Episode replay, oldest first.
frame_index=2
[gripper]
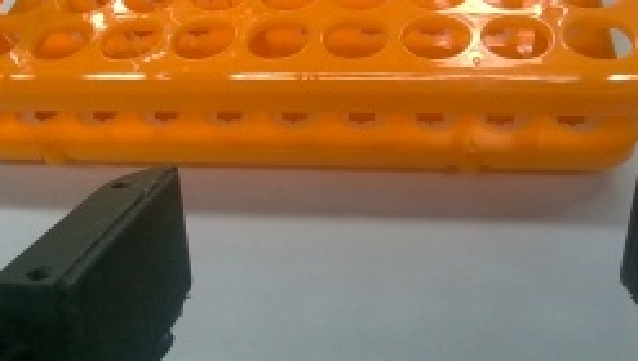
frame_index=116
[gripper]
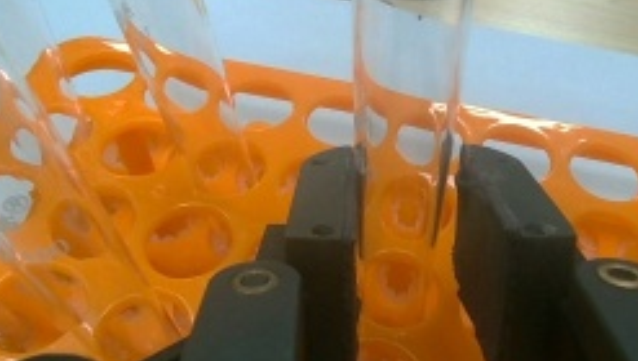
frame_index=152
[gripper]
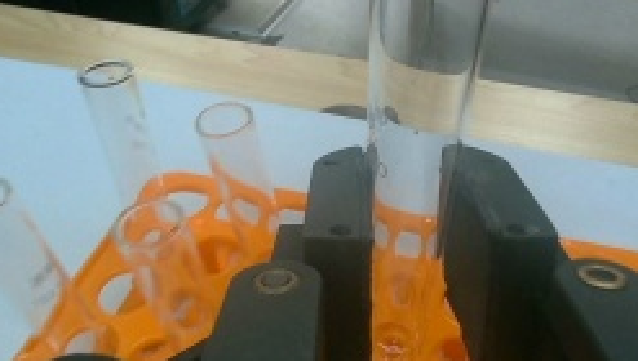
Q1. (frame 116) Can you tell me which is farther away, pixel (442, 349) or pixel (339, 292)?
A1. Pixel (442, 349).

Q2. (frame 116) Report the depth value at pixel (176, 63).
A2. 10.5 cm.

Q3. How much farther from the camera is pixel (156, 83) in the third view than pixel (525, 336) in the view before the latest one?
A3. 29.9 cm.

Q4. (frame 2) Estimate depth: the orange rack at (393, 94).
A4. 15.4 cm.

